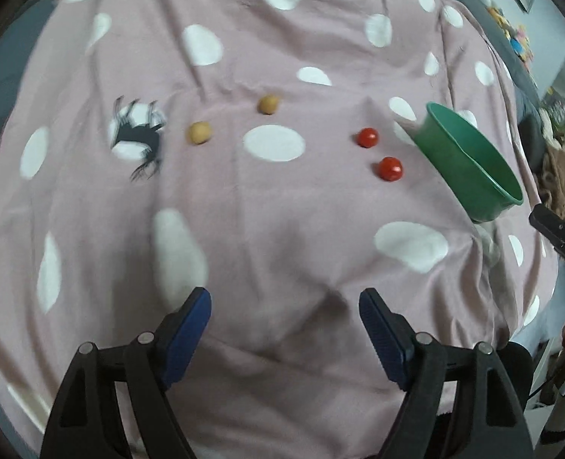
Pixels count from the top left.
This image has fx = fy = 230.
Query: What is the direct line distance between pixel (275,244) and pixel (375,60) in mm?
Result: Around 415 mm, point to point.
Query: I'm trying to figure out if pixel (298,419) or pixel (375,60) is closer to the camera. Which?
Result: It's pixel (298,419).
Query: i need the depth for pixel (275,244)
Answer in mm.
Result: I'd estimate 172 mm.
